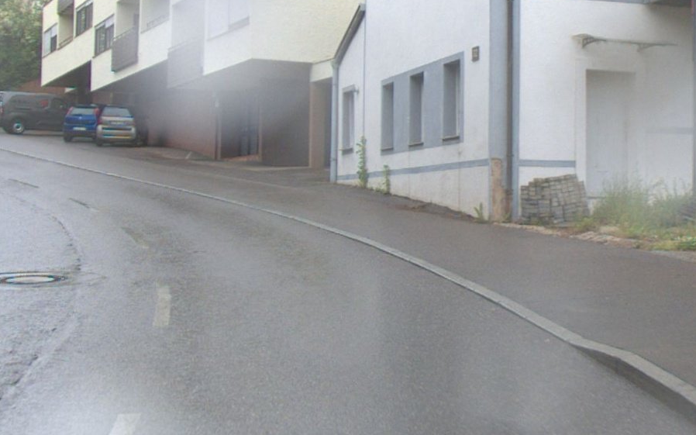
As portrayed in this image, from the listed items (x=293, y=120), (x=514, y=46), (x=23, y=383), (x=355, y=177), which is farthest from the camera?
(x=293, y=120)

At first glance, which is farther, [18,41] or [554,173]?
[18,41]

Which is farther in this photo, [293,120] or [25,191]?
[293,120]

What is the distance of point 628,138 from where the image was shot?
19781 mm

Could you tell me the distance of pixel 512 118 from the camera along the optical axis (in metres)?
19.0

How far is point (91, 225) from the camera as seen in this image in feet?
64.5

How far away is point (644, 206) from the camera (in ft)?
55.3

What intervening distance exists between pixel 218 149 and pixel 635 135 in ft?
83.6

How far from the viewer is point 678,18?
1976 centimetres

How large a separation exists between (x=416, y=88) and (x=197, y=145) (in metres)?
24.1

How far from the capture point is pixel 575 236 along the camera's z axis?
55.1ft

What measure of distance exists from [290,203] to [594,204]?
714 cm

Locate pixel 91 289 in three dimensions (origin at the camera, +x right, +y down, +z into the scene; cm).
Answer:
(-244, 64, 1249)

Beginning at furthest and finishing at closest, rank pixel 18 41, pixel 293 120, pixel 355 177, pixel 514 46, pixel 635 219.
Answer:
pixel 18 41, pixel 293 120, pixel 355 177, pixel 514 46, pixel 635 219

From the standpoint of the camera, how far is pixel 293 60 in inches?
1372

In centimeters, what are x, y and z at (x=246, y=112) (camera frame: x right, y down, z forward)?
(-344, -344, 4338)

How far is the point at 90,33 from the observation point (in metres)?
55.8

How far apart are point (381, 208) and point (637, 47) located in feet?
19.6

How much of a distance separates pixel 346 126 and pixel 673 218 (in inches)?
455

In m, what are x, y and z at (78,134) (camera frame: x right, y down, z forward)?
(-10.63, -3.19, 51.18)

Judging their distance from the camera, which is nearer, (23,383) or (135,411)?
(135,411)

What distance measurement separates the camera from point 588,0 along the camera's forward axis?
761 inches

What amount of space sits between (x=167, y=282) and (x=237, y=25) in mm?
23786
